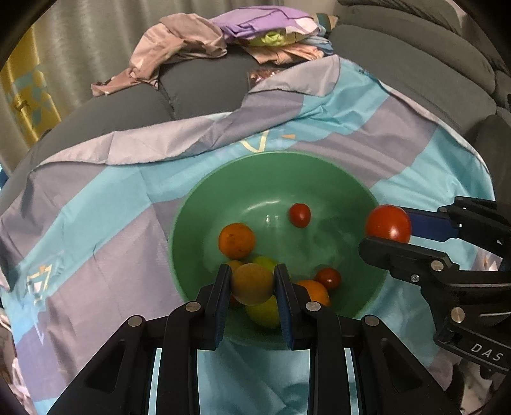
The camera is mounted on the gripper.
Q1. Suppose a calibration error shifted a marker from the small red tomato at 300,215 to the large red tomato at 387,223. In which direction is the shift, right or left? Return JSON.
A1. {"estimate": "right"}

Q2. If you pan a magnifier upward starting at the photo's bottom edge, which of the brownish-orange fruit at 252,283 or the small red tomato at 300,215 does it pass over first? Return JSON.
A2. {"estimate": "the brownish-orange fruit"}

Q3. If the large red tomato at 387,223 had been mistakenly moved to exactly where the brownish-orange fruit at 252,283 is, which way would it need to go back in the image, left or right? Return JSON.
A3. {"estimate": "right"}

